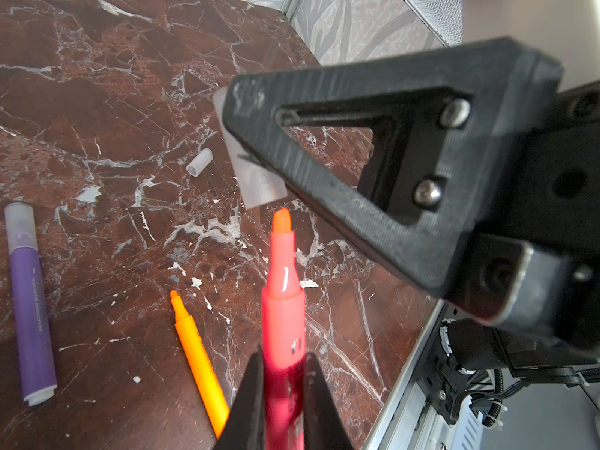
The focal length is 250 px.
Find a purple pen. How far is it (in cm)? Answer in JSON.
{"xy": [37, 371], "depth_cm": 16.0}
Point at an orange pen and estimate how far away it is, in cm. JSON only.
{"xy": [200, 364], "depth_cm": 20.5}
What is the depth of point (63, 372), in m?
0.17
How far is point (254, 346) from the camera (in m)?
0.25
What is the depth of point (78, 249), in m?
0.21
